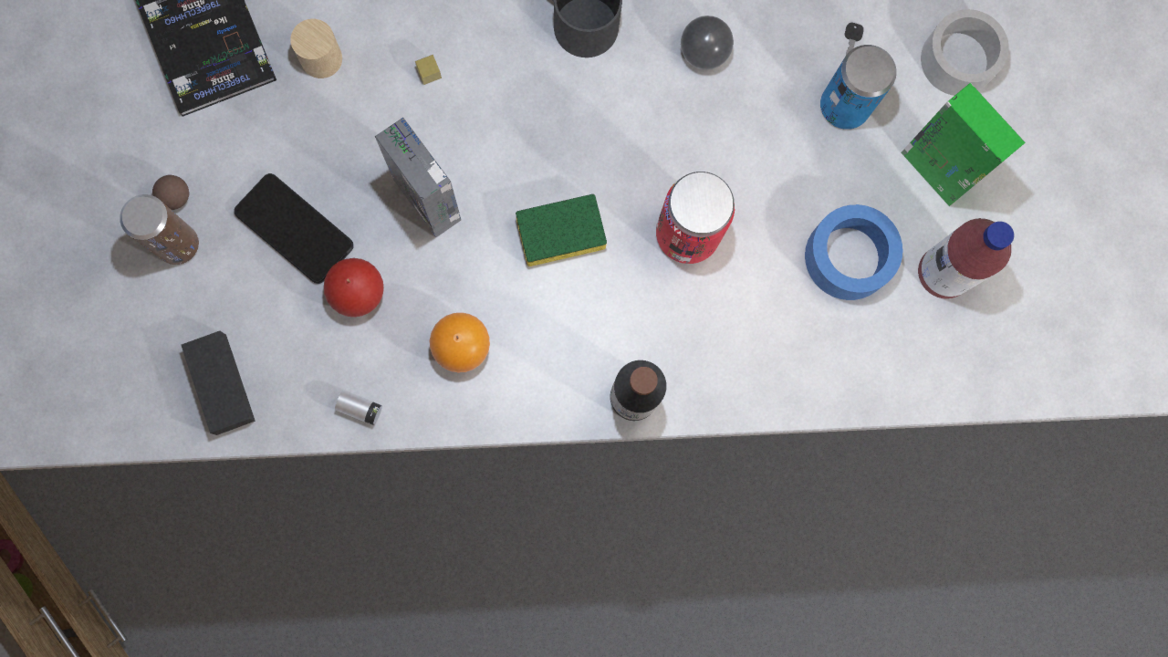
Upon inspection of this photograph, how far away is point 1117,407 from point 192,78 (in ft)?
4.021

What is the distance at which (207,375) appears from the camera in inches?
56.30

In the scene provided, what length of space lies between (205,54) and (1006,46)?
101.2 cm

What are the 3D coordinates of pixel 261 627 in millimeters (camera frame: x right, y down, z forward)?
(-609, 564, 2263)

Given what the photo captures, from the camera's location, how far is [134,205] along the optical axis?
4.449 ft

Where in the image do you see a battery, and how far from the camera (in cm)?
(358, 407), 143.2 cm

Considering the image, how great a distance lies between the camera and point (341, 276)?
142.0 centimetres

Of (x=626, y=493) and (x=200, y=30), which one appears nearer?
(x=200, y=30)

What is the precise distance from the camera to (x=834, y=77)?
1.465 meters

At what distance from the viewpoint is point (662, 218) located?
1415mm

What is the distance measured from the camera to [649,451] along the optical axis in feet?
7.686

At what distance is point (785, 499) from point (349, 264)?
1.199 metres

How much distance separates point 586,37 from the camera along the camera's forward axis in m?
1.484

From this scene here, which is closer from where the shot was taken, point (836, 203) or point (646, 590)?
point (836, 203)

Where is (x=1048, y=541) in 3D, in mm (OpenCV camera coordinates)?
(905, 415, 2335)

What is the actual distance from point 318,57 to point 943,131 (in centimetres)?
75.6

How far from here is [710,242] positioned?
139.6 cm

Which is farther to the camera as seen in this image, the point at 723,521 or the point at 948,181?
the point at 723,521
